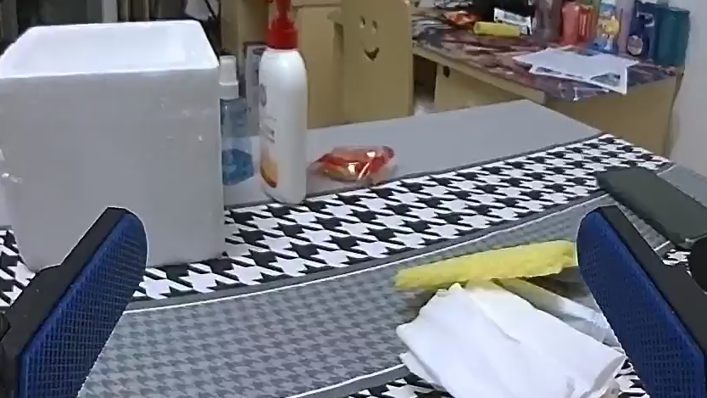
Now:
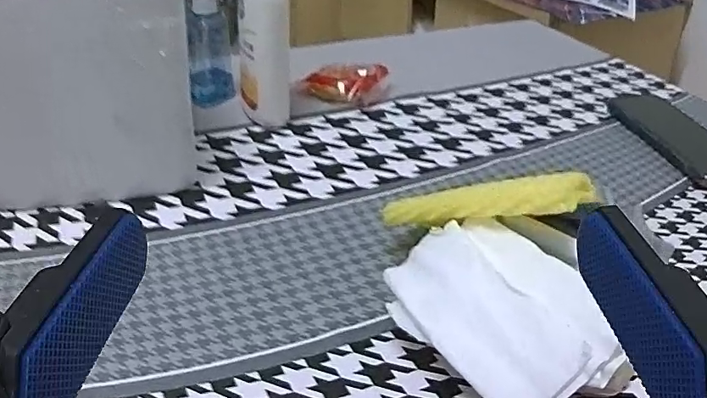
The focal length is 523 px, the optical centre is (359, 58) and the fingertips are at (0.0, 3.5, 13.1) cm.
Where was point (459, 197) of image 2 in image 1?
[461, 264]
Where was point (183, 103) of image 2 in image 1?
[215, 184]
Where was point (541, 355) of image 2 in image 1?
[531, 390]
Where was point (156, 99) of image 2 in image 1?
[188, 179]
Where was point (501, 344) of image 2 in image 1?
[498, 384]
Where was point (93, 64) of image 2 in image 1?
[136, 145]
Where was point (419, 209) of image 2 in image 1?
[426, 275]
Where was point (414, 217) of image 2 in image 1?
[421, 282]
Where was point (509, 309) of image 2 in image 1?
[505, 354]
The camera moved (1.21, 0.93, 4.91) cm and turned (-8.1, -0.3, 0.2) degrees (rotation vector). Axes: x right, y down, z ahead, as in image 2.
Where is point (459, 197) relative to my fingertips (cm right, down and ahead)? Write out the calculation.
Match in image 1: (461, 264)
Lens distortion: too large to triangulate
Depth ≈ 28.1 cm
Right of the camera ≈ 5.5 cm
Down from the camera ≈ 7.8 cm
From the fingertips = (right, down, depth) - fingertips = (5.5, 7.8, 28.1) - (0.0, 3.5, 13.1) = (5.5, 4.3, 15.0) cm
Between the fingers? no
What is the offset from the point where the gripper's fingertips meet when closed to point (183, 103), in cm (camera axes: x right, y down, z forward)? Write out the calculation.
Match in image 1: (215, 184)
Lens distortion: small
Without the rotation = (215, 184) rotated by (8.1, 0.3, -0.2) degrees = (222, 108)
Disparity in x = 222 - 183 = 39 px
Pixels from centre = 222 - 359 = -137 px
Depth = (focal length × move right - pixels from centre × move ahead) / disparity = (523 × 1.21 - (-137) × 4.91) / 39 = (632.83 - (-672.67)) / 39 = 1305.5 / 39 = 33.5 cm
Right of the camera ≈ -11.8 cm
Down from the camera ≈ 3.1 cm
From the fingertips = (right, down, depth) - fingertips = (-11.8, 3.1, 33.5) - (0.0, 3.5, 13.1) = (-11.8, -0.4, 20.4) cm
Between the fingers? no
